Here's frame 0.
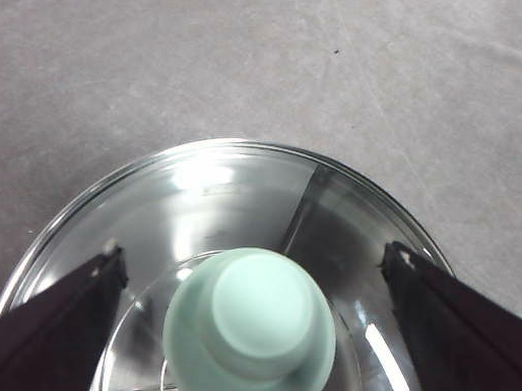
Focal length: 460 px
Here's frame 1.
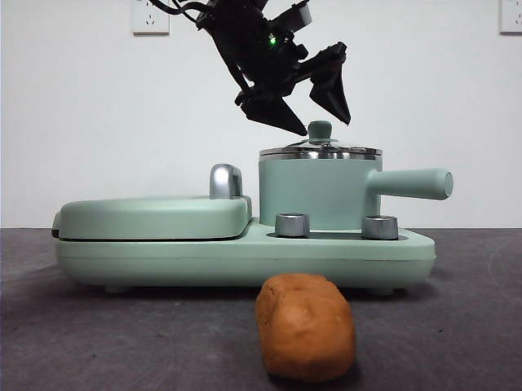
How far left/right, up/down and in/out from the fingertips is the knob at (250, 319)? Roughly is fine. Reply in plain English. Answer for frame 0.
Estimate: 2 mm to the left, 10 mm down and 12 mm back.
